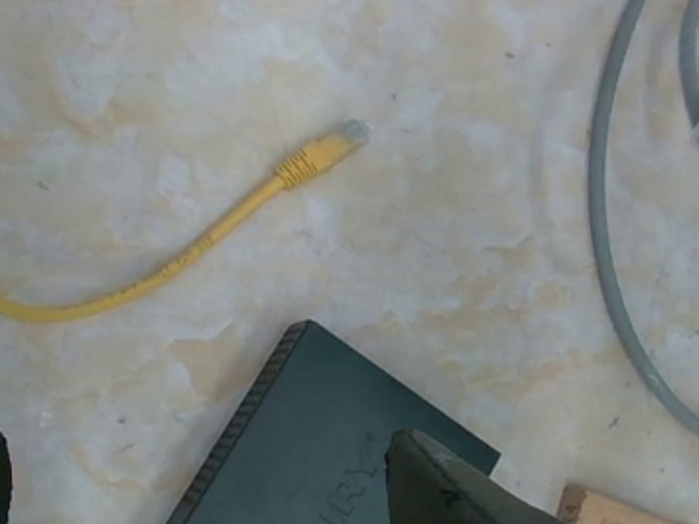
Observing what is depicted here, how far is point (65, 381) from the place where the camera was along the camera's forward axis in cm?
32.2

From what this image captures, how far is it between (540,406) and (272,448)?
0.138 m

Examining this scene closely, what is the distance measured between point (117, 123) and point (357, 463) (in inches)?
6.68

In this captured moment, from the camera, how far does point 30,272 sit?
324 millimetres

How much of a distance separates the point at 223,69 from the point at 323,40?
0.160 feet

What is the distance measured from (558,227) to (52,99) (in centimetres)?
23.6

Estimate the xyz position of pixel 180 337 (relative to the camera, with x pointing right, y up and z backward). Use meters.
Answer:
(-0.070, -0.031, -0.343)

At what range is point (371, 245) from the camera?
1.255 feet

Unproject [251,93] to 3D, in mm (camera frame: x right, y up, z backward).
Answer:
(-44, 72, -372)

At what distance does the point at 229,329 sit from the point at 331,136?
9.4 centimetres

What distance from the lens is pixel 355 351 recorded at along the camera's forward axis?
345 mm

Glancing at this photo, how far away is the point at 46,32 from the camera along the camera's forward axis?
34.2 cm

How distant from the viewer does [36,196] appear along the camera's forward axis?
32.9 centimetres

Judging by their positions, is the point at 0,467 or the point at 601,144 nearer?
the point at 0,467

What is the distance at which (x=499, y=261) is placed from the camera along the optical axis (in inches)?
15.97

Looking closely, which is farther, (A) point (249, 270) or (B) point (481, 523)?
(A) point (249, 270)

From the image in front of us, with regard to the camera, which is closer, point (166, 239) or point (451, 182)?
point (166, 239)

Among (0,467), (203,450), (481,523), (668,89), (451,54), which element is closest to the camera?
(481,523)

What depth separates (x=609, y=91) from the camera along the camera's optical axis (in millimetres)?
440

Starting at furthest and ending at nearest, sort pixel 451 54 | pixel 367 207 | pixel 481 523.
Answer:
pixel 451 54, pixel 367 207, pixel 481 523

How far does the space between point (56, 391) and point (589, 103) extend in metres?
0.284

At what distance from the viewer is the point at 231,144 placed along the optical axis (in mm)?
365

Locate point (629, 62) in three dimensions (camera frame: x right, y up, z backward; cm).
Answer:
(13.1, 9.5, -45.1)
